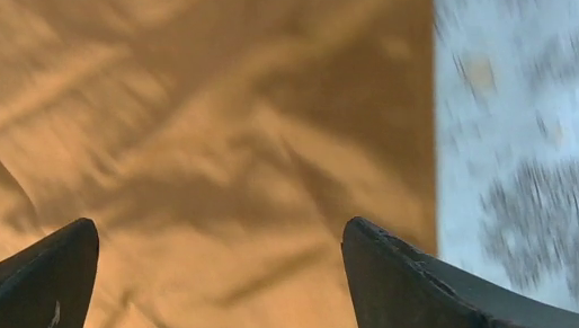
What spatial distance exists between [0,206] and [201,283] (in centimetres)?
16.6

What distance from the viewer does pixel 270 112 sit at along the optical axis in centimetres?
24.6

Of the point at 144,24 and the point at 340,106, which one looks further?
the point at 144,24

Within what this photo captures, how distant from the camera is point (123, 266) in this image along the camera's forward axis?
30.2 centimetres

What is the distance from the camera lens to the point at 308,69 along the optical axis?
235 millimetres

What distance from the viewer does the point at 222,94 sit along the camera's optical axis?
251mm

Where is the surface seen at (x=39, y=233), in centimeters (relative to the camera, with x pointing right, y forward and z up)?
(-17.4, 32.0, -4.9)

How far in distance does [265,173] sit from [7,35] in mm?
190

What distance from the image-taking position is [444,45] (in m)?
0.216

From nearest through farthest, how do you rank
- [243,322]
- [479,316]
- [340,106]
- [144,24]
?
[479,316] < [340,106] < [144,24] < [243,322]

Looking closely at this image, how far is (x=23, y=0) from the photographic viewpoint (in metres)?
0.277

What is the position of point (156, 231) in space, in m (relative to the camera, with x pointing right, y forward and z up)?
(-0.081, 0.286, -0.041)

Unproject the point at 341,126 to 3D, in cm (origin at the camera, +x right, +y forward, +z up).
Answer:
(2.4, 23.7, 1.8)

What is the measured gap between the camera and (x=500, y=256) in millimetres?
230

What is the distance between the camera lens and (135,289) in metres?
0.303

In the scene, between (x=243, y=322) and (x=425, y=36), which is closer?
(x=425, y=36)

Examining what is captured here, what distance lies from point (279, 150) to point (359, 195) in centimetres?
4.5

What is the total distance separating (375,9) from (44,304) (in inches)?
7.07

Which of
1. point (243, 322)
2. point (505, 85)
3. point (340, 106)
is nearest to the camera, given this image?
point (505, 85)

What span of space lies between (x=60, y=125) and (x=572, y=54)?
0.878 feet

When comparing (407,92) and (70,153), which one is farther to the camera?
(70,153)

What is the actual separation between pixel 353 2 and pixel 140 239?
183mm

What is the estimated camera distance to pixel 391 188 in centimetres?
23.7
